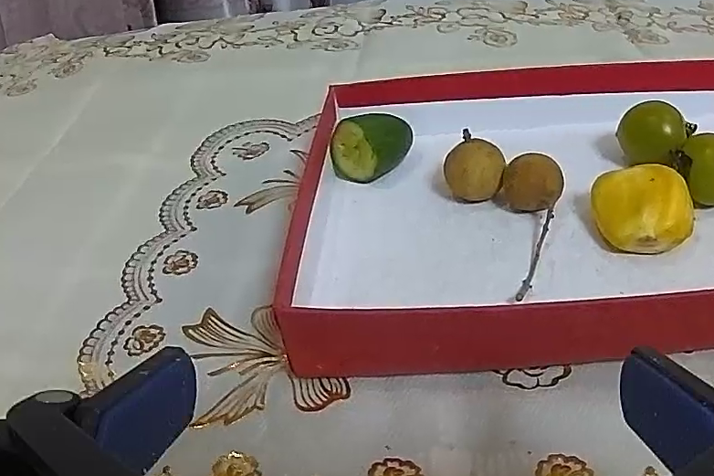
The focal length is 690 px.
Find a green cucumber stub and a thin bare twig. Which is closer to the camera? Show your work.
Green cucumber stub: pixel (371, 147), depth: about 33.3 cm
Thin bare twig: pixel (540, 242), depth: about 28.7 cm
Depths: 28.7 < 33.3
Closer: thin bare twig
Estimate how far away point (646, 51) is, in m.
0.478
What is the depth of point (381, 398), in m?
0.231
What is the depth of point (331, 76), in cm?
46.8
